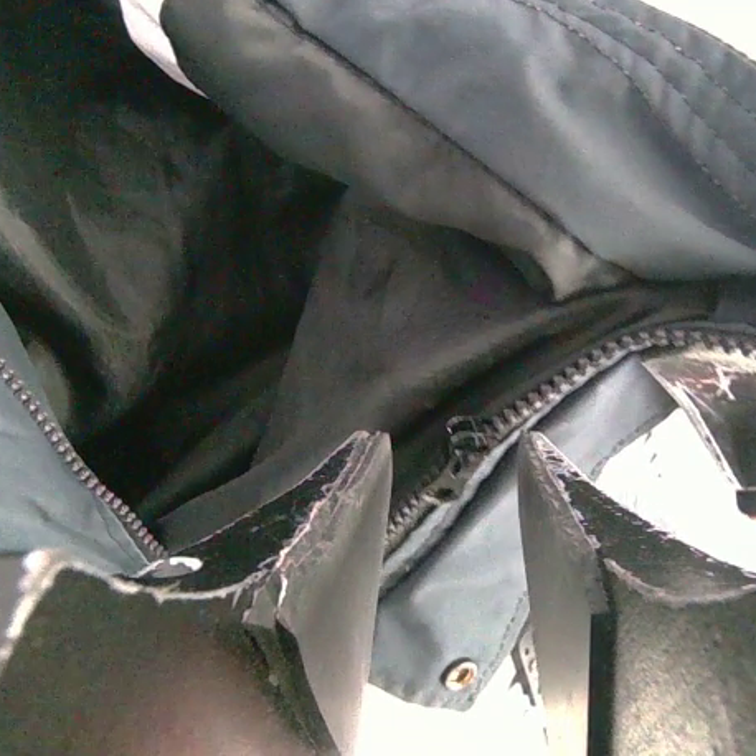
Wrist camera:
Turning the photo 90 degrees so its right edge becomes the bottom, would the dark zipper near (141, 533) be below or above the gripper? above
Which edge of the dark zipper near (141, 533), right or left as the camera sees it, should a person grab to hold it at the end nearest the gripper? right
